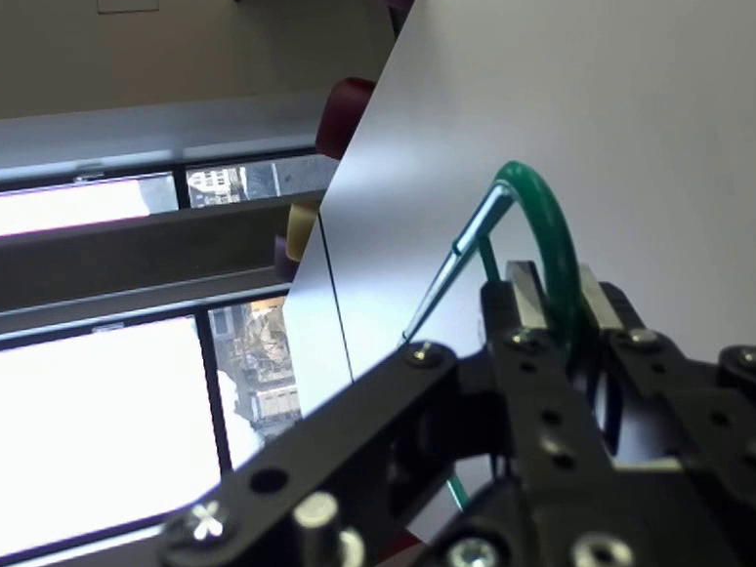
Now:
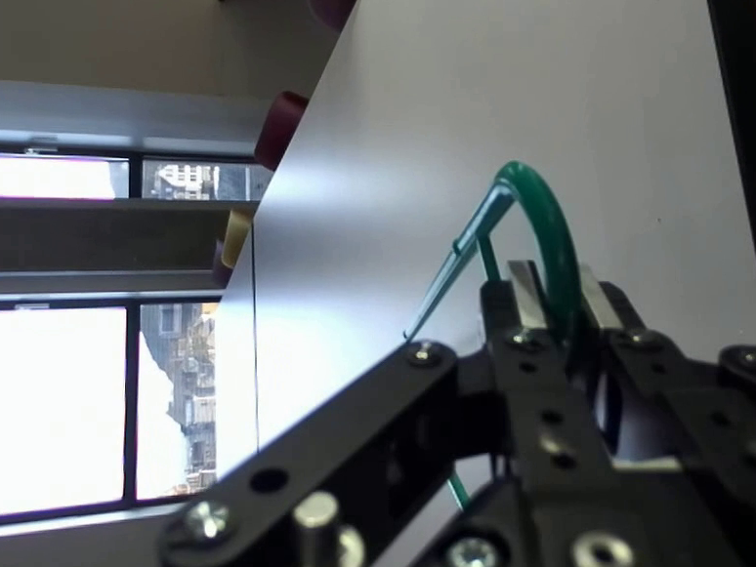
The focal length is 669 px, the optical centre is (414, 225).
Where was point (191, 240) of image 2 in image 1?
[245, 241]
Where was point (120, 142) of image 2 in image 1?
[162, 157]
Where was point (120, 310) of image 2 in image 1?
[189, 319]
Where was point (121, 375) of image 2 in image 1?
[201, 379]
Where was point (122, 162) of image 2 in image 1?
[166, 176]
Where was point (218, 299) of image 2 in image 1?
[285, 293]
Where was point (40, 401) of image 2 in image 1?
[130, 415]
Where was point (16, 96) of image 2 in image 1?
[59, 127]
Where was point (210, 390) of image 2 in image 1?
[281, 382]
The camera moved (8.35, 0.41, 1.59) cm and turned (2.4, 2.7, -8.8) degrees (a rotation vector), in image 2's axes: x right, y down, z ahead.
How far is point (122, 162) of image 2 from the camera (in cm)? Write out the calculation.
Same point in image 1: (166, 176)
Lens distortion: small
Corrected for the turn = (166, 176) rotated by (-2.4, -2.7, 8.8) degrees = (139, 163)
Parallax in x = 139 - 122 = 17 px
Pixels from centre = 139 - 414 = -275 px
Depth = (focal length * move right - pixels from centre * move ahead) / parallax = (669 * 8.35 - (-275) * 1.59) / 17 = (5586.15 - (-437.25)) / 17 = 6023.4 / 17 = 354.3 cm
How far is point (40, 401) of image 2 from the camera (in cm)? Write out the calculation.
Same point in image 1: (130, 415)
Lens distortion: small
Corrected for the turn = (130, 415) rotated by (-2.4, -2.7, 8.8) degrees = (59, 400)
Parallax in x = 59 - 40 = 19 px
Pixels from centre = 59 - 414 = -355 px
Depth = (focal length * move right - pixels from centre * move ahead) / parallax = (669 * 8.35 - (-355) * 1.59) / 19 = (5586.15 - (-564.45)) / 19 = 6150.6 / 19 = 323.7 cm
